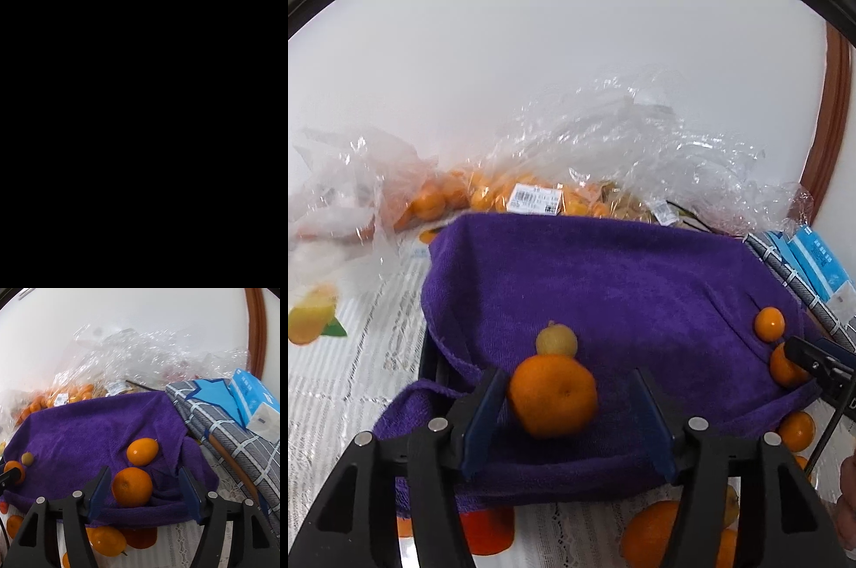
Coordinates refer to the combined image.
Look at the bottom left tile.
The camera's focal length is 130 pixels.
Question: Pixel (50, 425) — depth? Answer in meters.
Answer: 0.247 meters

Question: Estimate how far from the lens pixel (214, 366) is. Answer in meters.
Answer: 0.325 meters

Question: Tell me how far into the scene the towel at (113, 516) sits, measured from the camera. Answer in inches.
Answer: 3.5 inches

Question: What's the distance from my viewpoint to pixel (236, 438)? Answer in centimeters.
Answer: 12.5 centimeters

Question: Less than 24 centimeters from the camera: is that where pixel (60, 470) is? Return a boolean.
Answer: true

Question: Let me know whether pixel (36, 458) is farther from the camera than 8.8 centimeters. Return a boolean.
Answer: true

